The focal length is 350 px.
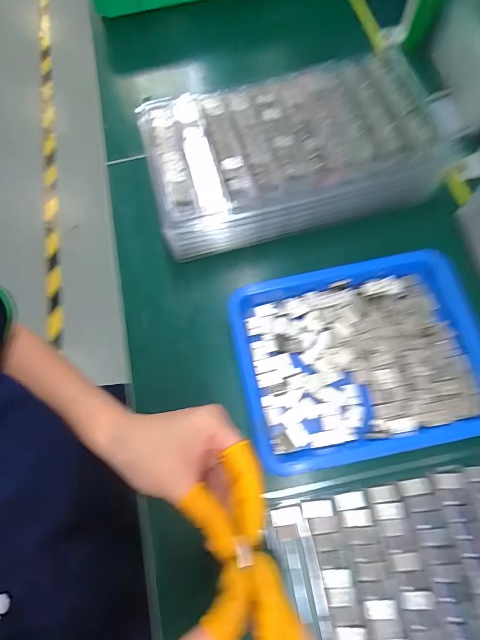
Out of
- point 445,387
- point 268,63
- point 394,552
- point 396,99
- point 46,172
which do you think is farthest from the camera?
point 46,172

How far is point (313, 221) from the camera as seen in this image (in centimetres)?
37.1

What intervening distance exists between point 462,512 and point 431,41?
1.952 feet

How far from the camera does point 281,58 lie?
0.546 metres

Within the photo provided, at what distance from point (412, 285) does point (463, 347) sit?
0.073 meters

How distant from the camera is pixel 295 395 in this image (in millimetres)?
321

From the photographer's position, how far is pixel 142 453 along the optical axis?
0.238 meters

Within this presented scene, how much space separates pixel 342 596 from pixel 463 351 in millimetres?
231

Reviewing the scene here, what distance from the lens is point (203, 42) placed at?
0.515 metres

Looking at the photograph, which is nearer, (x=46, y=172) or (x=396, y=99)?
(x=396, y=99)

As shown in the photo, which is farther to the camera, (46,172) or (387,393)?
(46,172)

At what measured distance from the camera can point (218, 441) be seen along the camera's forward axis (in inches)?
9.14

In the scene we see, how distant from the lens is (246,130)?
0.363m

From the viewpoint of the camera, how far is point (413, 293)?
34.3 centimetres

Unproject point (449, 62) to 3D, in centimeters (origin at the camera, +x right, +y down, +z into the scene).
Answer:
(30.8, -37.9, 51.4)

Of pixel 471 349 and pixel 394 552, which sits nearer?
pixel 394 552

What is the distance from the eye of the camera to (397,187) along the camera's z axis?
1.151ft

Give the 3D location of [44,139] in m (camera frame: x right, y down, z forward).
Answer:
(-0.848, -0.783, 1.498)

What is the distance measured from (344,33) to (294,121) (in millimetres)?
348

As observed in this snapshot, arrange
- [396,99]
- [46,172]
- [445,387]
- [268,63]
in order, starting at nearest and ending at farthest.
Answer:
[445,387], [396,99], [268,63], [46,172]

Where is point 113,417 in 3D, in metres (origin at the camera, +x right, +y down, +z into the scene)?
(-0.094, 0.072, 0.256)

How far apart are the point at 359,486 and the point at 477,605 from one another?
0.367 feet

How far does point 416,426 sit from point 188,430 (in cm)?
19.8
